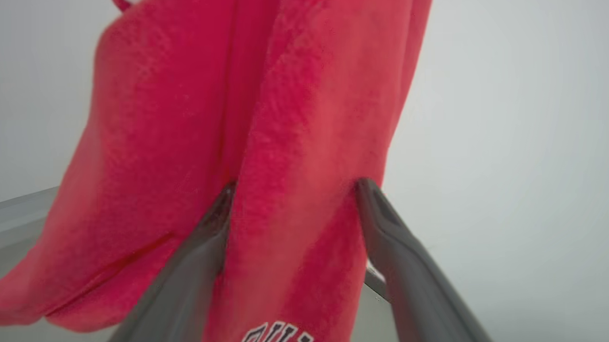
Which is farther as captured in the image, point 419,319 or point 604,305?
point 604,305

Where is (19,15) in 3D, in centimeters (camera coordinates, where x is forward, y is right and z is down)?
(51.8, -54.3, -30.0)

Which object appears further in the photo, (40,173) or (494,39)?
(40,173)

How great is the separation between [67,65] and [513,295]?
1.068 metres

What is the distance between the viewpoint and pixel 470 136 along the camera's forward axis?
1.947 feet

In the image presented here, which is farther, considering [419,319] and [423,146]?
[423,146]

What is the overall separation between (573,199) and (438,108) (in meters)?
0.287

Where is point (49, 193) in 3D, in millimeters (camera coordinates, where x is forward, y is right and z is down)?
(644, -622, 52)

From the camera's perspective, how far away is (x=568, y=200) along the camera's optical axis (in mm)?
514

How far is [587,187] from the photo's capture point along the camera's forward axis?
1.624ft

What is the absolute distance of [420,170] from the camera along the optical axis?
0.663m

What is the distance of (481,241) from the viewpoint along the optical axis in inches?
24.03

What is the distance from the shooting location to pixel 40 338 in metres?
0.408

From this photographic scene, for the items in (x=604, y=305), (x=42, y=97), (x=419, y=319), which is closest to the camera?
(x=419, y=319)

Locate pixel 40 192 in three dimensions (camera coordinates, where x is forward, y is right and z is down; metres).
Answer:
(0.641, -0.642, 0.049)

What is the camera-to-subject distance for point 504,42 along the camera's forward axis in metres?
0.537

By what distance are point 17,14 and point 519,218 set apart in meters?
1.040

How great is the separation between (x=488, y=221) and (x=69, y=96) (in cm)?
94.4

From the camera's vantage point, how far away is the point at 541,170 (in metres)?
0.531

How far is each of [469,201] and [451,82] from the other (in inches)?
9.69

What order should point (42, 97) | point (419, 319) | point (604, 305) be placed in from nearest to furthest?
1. point (419, 319)
2. point (604, 305)
3. point (42, 97)

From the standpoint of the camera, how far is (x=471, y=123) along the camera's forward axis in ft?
1.933
